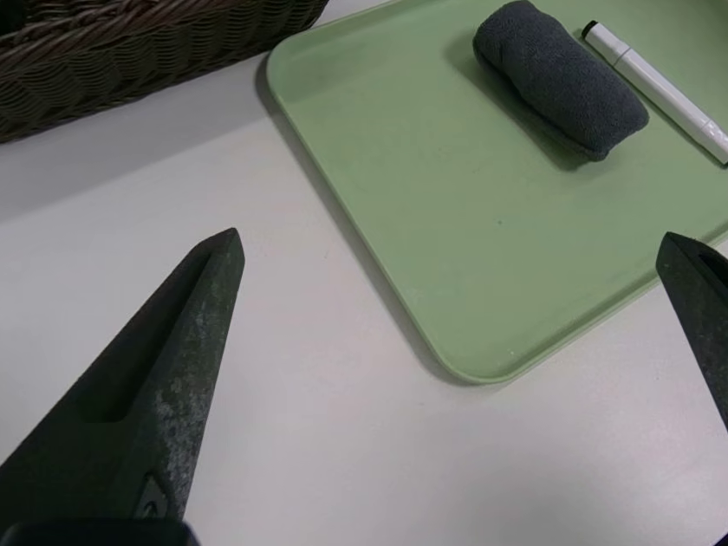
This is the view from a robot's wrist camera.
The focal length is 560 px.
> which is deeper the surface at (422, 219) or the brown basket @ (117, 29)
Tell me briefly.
The farther one is the surface at (422, 219).
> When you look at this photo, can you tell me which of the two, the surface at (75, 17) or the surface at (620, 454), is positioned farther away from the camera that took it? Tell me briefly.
That's the surface at (620, 454).
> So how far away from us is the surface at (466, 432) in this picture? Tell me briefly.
315 mm from the camera.
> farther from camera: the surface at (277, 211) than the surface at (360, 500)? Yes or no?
Yes.
